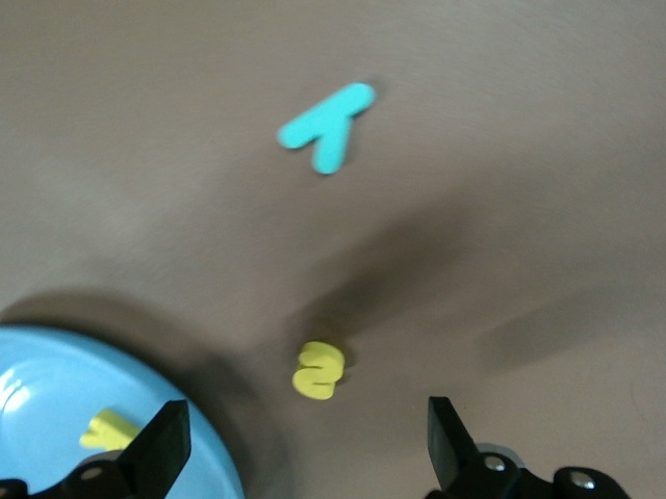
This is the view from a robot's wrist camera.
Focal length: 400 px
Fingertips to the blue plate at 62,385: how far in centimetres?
13.4 cm
